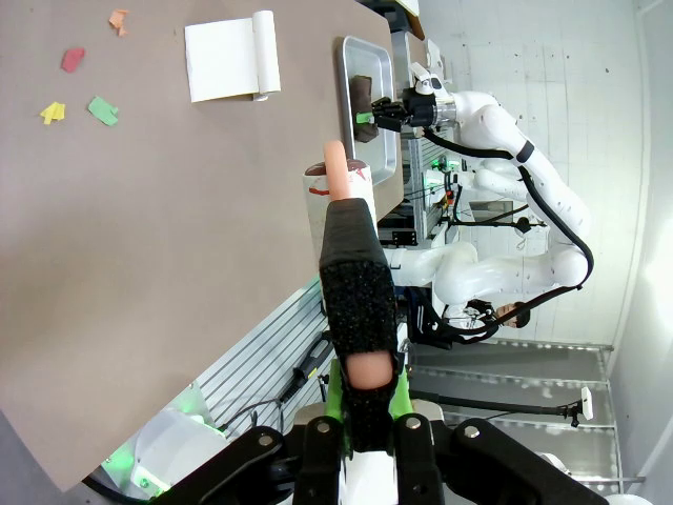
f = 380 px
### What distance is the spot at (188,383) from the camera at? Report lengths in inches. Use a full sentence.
The spot at (188,383) appears at a camera distance of 17.6 in.

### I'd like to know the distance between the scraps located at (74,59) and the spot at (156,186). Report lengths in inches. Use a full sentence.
From the scraps located at (74,59) to the spot at (156,186) it is 6.8 in.

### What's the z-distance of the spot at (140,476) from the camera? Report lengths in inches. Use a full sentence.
Looking through the camera, the spot at (140,476) is about 19.1 in away.

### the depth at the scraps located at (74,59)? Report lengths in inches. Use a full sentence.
The z-distance from the camera to the scraps located at (74,59) is 10.5 in.

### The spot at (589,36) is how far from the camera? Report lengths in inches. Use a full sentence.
The spot at (589,36) lies at roughly 102.4 in from the camera.

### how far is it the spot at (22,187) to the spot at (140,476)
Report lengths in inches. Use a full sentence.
The spot at (22,187) and the spot at (140,476) sit about 18.8 in from each other.

